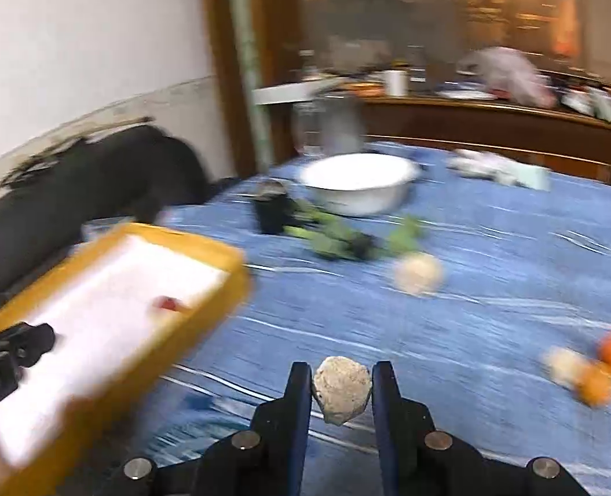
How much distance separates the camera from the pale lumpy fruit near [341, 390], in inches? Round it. The pale lumpy fruit near [341, 390] sits about 4 inches away.
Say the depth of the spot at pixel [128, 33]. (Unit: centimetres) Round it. 115 centimetres from the camera.
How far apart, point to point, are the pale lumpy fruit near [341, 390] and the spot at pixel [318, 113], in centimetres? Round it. 51 centimetres
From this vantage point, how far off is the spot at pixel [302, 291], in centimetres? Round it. Roughly 34 centimetres from the viewpoint.
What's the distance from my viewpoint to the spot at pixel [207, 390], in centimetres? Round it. 25 centimetres.
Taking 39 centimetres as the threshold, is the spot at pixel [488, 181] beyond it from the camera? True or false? true
